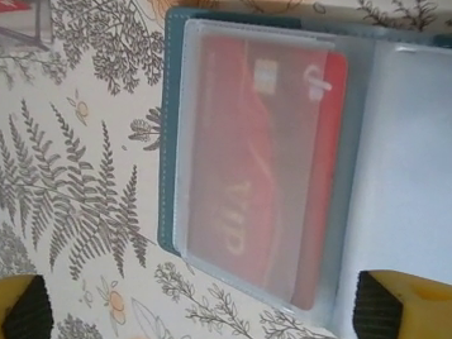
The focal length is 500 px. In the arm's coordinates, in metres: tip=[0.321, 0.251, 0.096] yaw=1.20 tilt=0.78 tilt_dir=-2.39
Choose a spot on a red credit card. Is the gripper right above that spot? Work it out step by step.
Red credit card: pixel (267, 95)
Spot straight below the gripper: (361, 200)
Error right in the image ~ -0.031 m
Error up in the image ~ 0.030 m
Image right, in the arm's axes = (cos(yaw), sin(yaw)) = (cos(1.20), sin(1.20)) = (0.362, 0.932)
Image up, in the arm's axes = (-sin(yaw), cos(yaw)) = (-0.932, 0.362)
Move = error right * image right + error up * image up = -0.031 * (0.362, 0.932) + 0.030 * (-0.932, 0.362) = (-0.039, -0.018) m
Target = tip + move = (0.321, 0.251) + (-0.039, -0.018) = (0.282, 0.233) m
Length of the move = sqrt((-0.039)**2 + (-0.018)**2) = 0.043 m
Lined up (within 0.02 m)? 0.043 >= 0.02, so no
